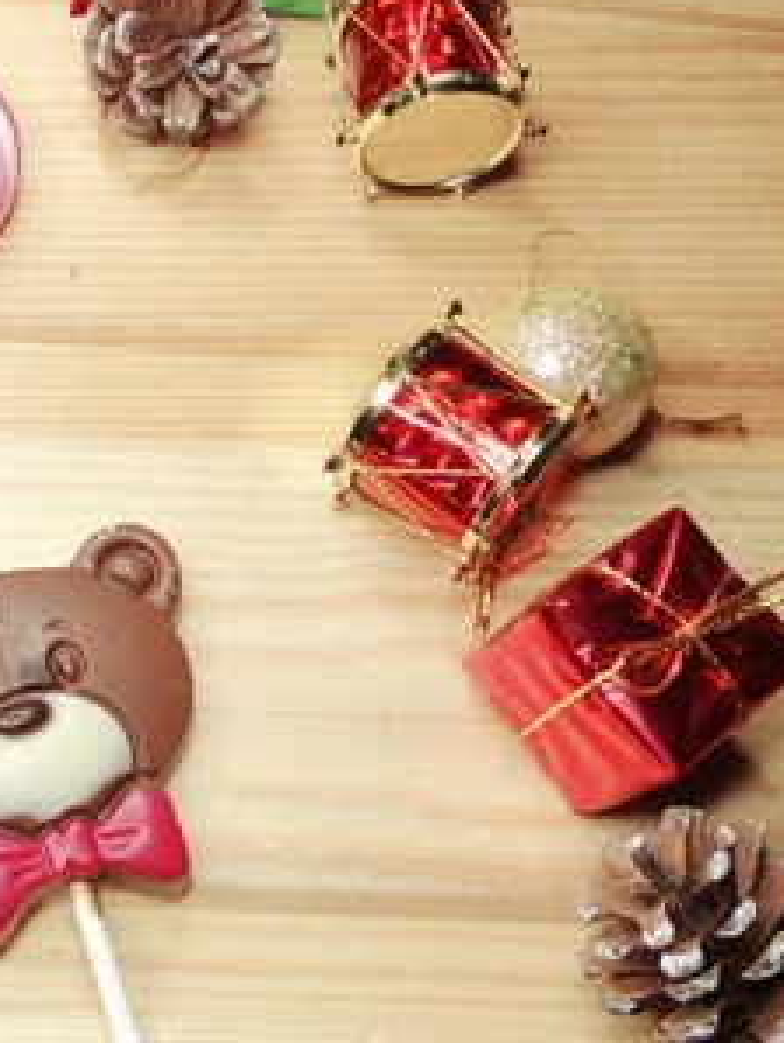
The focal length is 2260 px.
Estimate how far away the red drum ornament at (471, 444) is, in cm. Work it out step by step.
Edge pixels: (461, 314), (337, 495)
Physical size ≈ 3.5 cm
Size in the image = √((461 − 337)² + (495 − 314)²) = 219 px
Depth = focal length × physical size ÷ size in the image = 2260 × 3.5 ÷ 219 = 36.1 cm
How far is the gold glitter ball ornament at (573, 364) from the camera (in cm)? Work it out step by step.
Edge pixels: (528, 292), (633, 437)
Physical size ≈ 2.9 cm
Size in the image = √((633 − 528)² + (437 − 292)²) = 179 px
Depth = focal length × physical size ÷ size in the image = 2260 × 2.9 ÷ 179 = 36.6 cm
